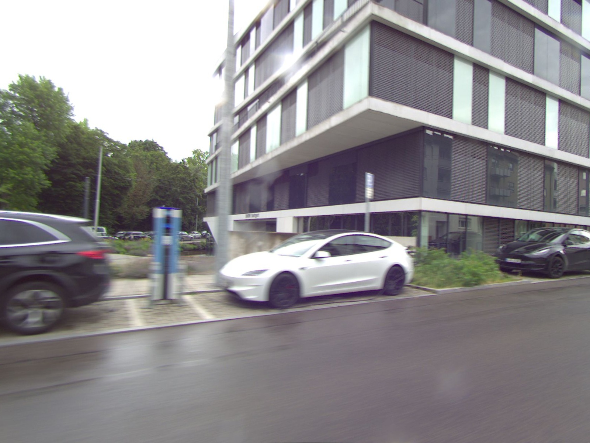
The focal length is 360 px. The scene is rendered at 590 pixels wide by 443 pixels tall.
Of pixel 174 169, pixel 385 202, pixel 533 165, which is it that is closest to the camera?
pixel 385 202

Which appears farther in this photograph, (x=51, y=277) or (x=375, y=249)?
(x=375, y=249)

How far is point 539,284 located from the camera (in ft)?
30.6

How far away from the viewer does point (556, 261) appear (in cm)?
1153

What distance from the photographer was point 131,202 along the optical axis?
6210 cm

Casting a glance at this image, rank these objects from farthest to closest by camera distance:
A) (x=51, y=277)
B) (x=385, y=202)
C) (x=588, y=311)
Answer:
(x=385, y=202) → (x=588, y=311) → (x=51, y=277)

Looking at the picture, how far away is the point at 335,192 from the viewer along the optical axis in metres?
21.5

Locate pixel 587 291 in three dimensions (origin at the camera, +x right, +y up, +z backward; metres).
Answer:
(6.94, -1.60, -8.29)

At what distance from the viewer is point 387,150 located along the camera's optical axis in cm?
1768

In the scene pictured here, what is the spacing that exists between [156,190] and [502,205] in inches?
2536

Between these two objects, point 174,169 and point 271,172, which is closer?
point 271,172

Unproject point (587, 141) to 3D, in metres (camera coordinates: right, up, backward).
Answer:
(19.41, 5.12, -23.27)

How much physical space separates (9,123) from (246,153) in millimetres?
28428

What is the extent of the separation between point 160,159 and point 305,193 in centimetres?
5599

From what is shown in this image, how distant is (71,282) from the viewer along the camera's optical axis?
17.9 feet

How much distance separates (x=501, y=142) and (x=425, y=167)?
578 cm

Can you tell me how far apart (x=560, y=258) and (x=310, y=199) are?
14.9 metres

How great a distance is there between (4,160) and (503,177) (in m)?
44.8

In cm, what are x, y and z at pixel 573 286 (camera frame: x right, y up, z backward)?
(721, -161, -904)

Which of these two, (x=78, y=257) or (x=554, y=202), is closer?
(x=78, y=257)

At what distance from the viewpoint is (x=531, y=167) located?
2009 cm

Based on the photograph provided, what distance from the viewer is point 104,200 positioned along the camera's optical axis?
53484 millimetres

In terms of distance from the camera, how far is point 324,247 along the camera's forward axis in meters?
7.32
